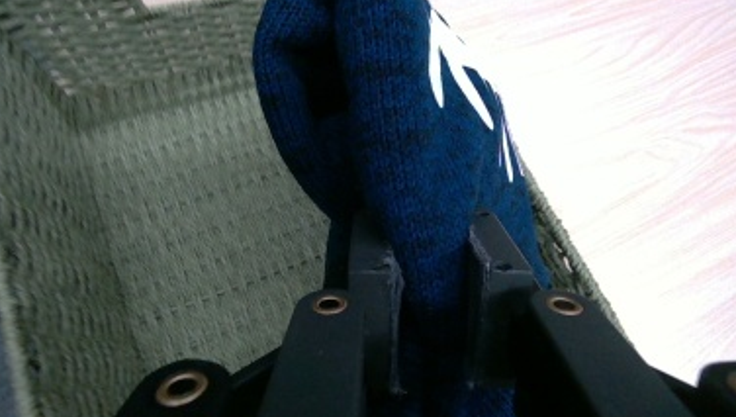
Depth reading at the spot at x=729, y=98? Close to 441 mm.
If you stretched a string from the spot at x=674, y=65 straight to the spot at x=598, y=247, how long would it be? Looks like 247 mm.
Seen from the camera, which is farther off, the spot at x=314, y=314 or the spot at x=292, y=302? It would be the spot at x=292, y=302.
